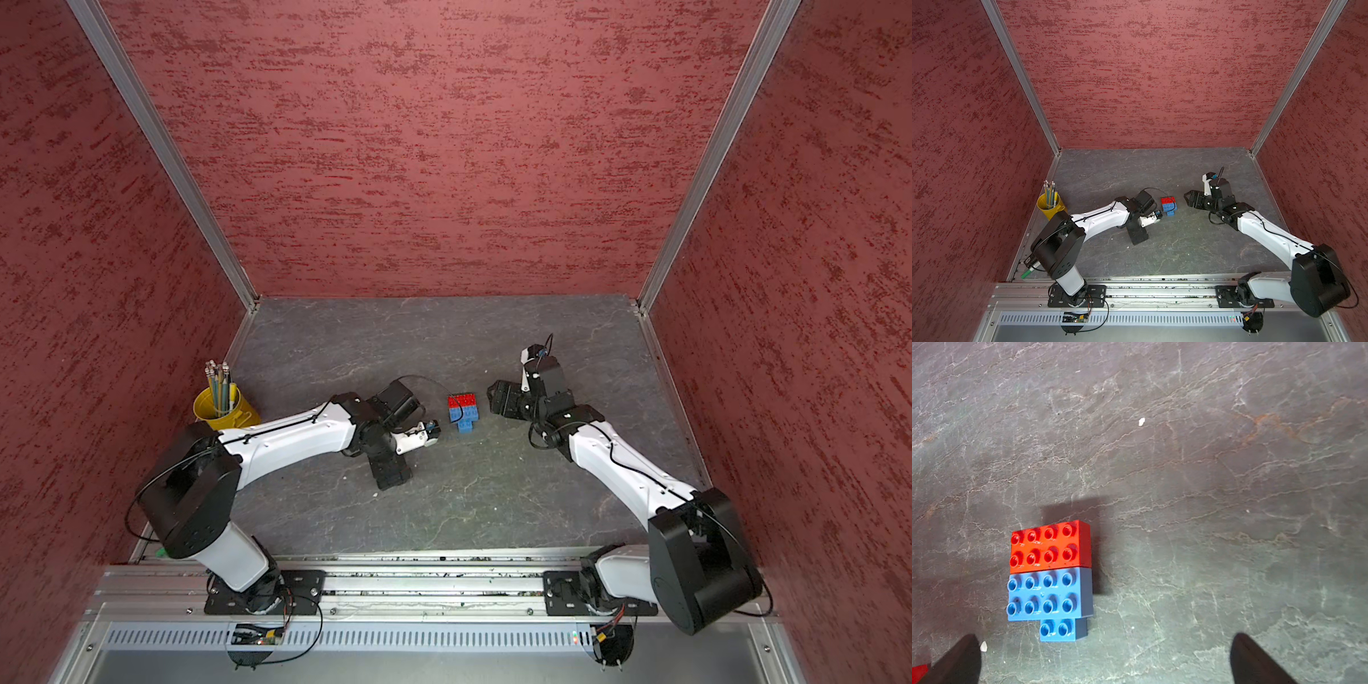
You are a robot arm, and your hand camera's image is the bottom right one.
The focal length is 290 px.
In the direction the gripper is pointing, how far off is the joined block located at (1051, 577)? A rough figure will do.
10 cm
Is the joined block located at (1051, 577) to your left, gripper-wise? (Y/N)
Y
